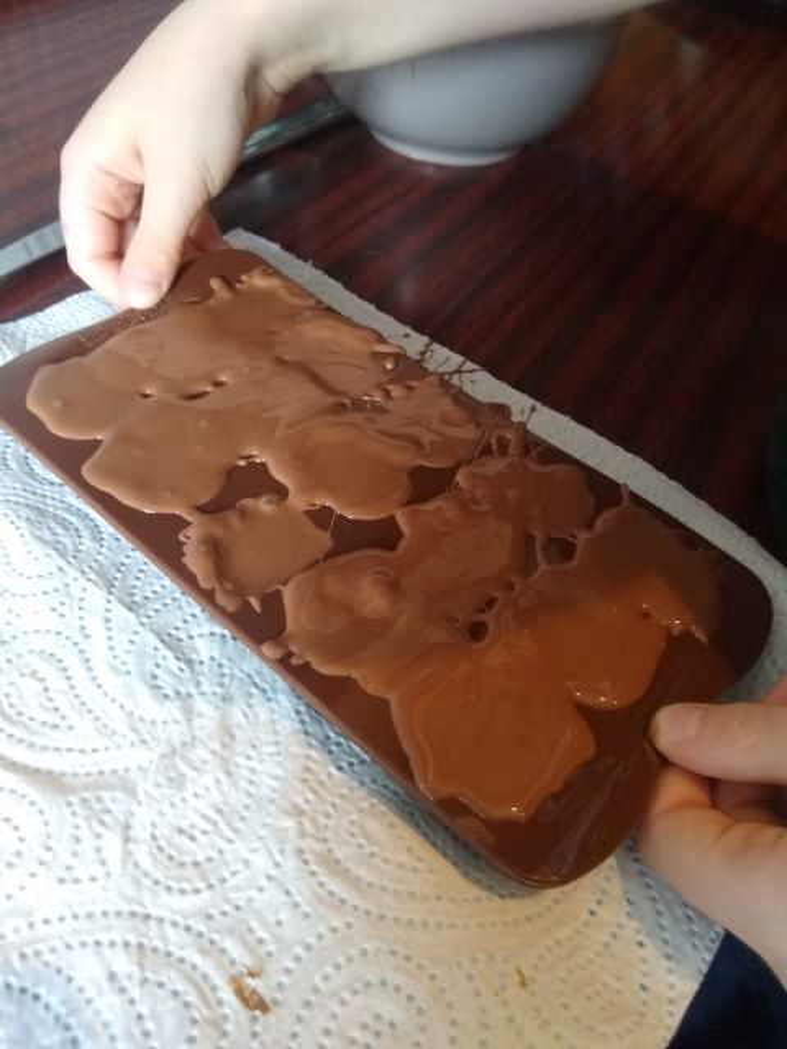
**Estimate the distance between the camera and the white ceramic bowl at pixel (481,92). In centimetres, please. Digits only.**
62.8

